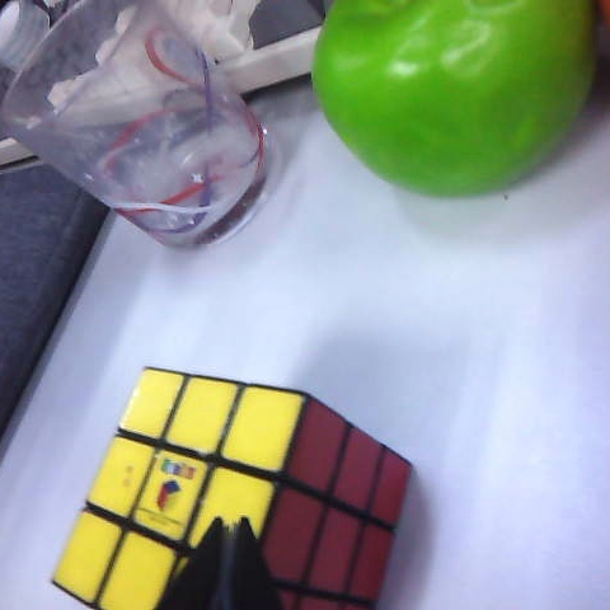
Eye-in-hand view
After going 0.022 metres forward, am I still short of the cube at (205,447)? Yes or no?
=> Yes.
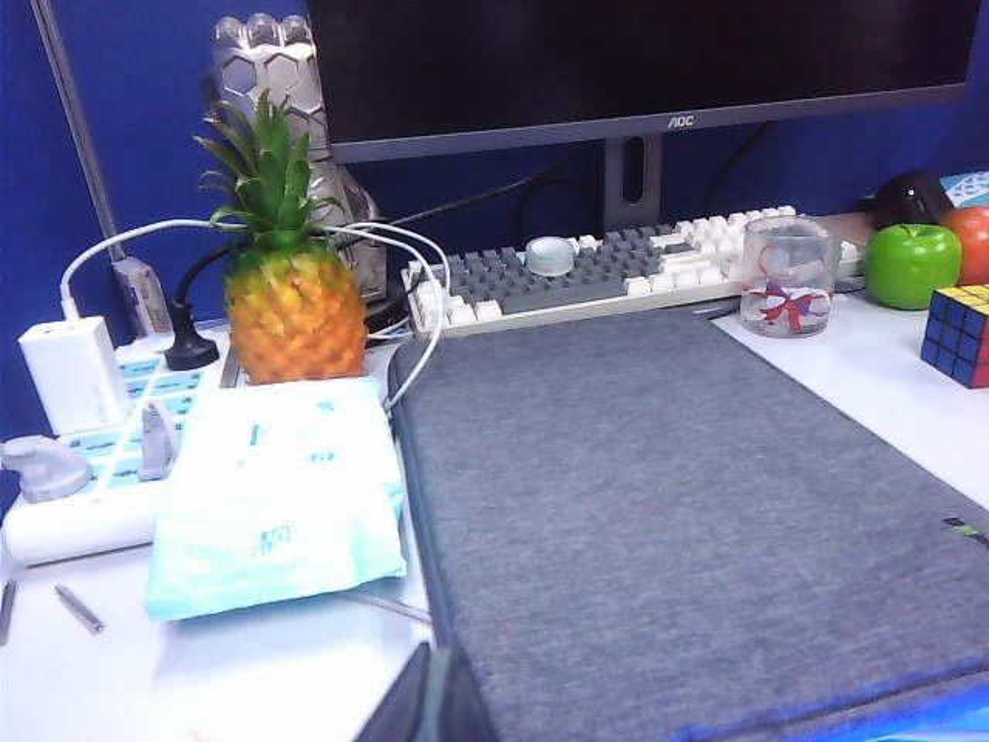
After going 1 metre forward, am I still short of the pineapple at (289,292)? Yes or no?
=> No.
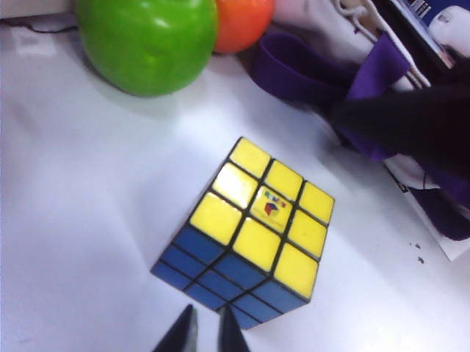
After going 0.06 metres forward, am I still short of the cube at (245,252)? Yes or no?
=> No.
